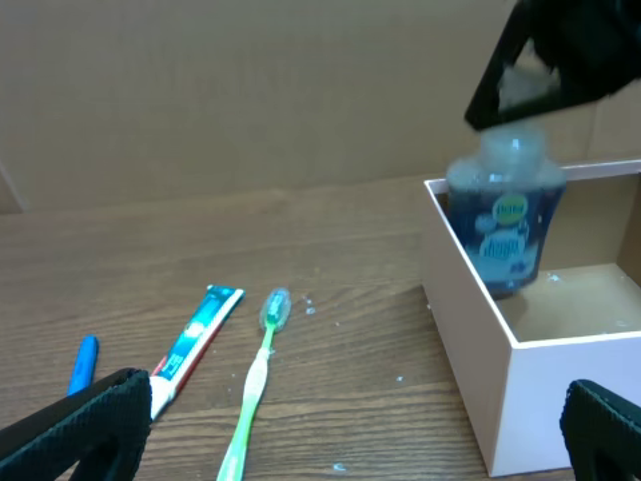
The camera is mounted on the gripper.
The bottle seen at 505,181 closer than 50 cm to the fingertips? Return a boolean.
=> true
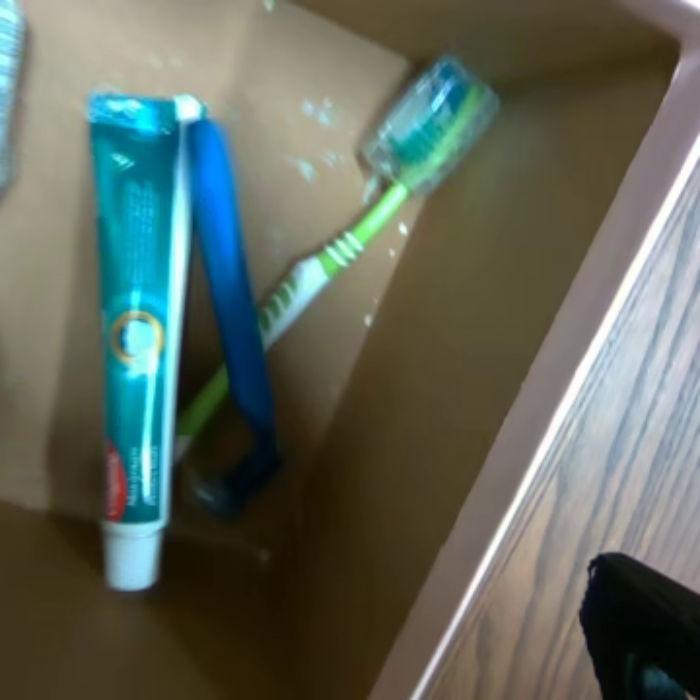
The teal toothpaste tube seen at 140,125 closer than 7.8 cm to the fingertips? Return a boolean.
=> false
